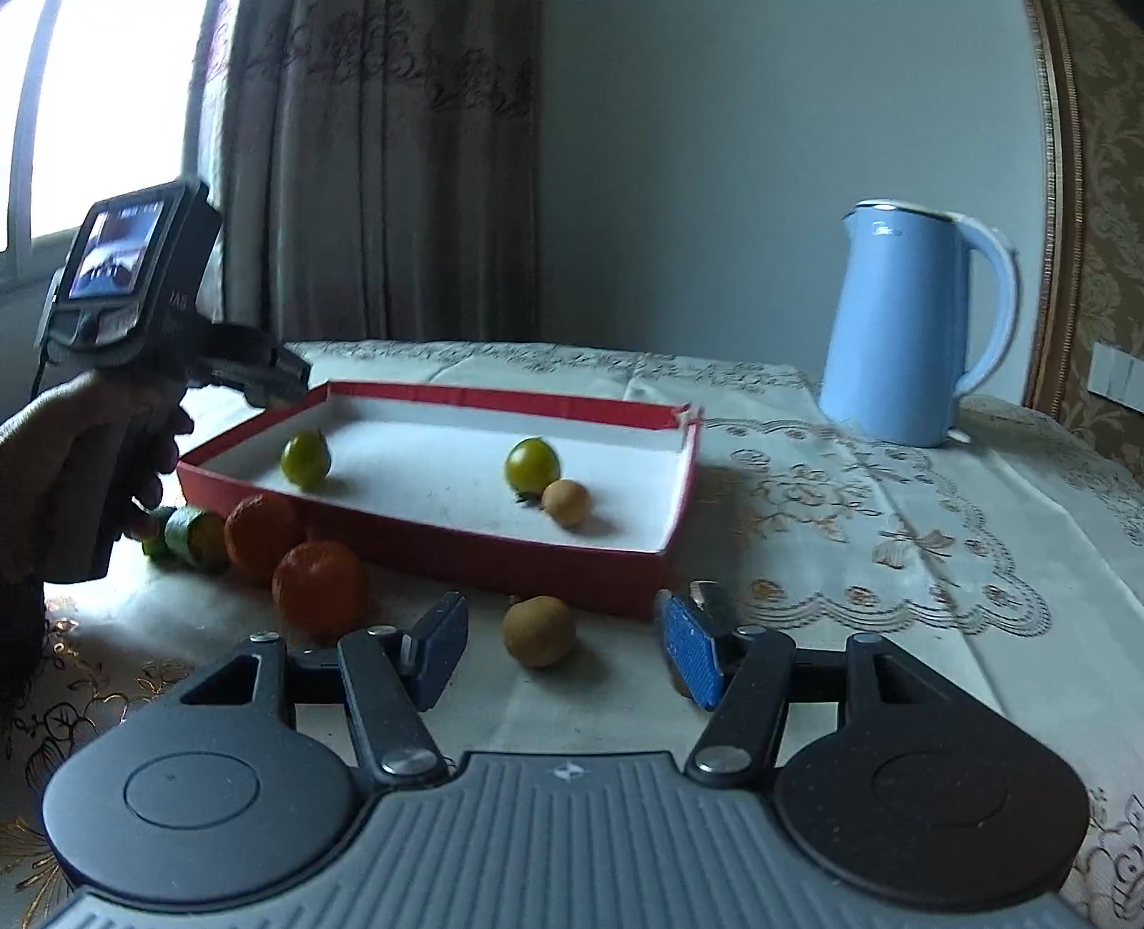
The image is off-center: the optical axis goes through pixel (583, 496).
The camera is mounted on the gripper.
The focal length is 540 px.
Camera-frame coordinates of the blue kettle (x right, y down, z forward), in centimetres?
31.1, -14.1, 40.4
